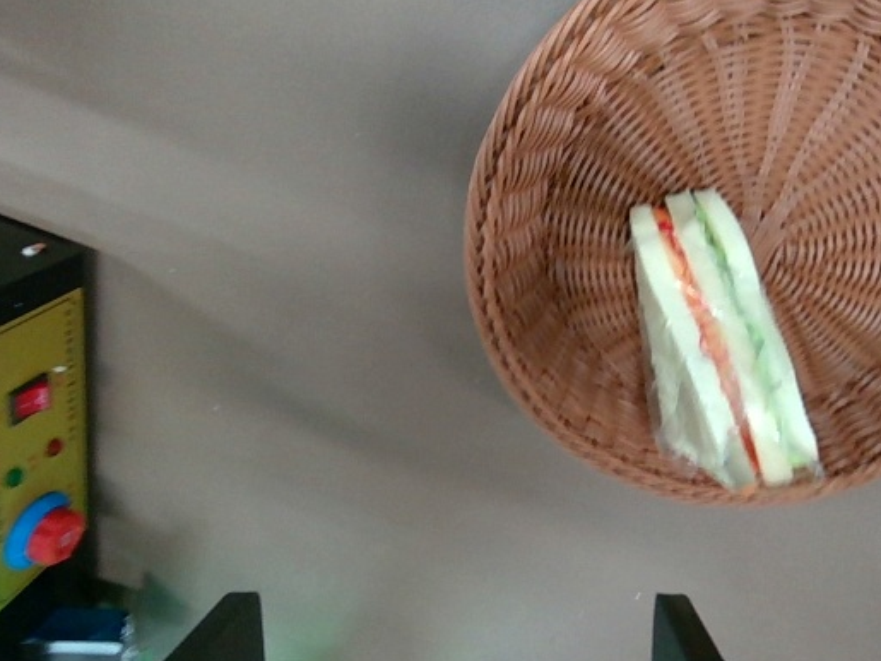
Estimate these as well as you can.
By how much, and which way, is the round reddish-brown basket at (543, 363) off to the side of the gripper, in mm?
It comes to 31 millimetres right.
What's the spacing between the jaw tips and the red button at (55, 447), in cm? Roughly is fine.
The red button at (55, 447) is 43 centimetres away.
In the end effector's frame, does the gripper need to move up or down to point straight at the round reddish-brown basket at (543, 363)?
Move the gripper up.
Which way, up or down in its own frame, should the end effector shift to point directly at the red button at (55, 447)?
You'd move down.
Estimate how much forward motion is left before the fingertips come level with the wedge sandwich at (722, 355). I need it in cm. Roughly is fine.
Close to 15 centimetres.
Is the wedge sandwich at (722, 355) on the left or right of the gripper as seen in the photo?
Right, I think.
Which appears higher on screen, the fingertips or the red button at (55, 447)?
The red button at (55, 447) is higher in the picture.
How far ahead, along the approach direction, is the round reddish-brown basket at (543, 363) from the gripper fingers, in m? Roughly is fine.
0.23 metres.
